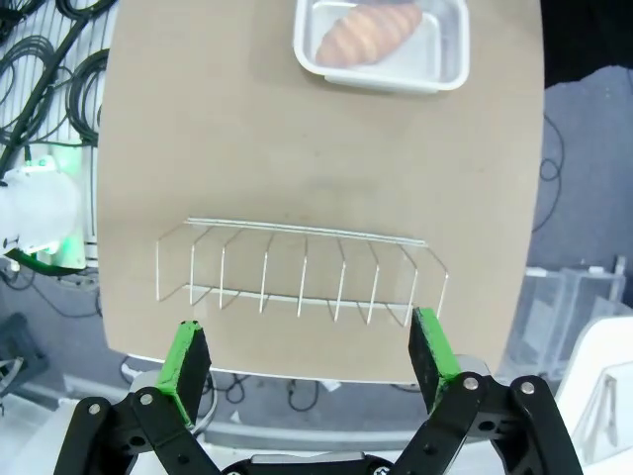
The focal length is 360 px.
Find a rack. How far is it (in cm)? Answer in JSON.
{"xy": [337, 271], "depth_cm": 44.8}
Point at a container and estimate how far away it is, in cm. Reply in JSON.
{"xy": [431, 61], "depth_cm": 39.4}
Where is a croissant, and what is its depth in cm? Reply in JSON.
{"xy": [372, 32], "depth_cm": 34.5}
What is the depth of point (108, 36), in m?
0.49
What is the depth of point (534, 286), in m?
1.40
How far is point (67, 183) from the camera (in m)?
0.53
